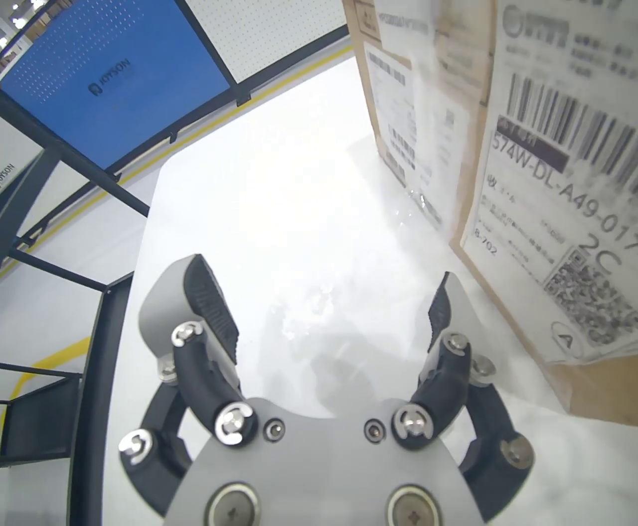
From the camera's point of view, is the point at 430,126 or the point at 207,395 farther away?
point at 430,126

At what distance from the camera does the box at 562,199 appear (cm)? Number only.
6.5

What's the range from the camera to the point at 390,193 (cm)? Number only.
20.5

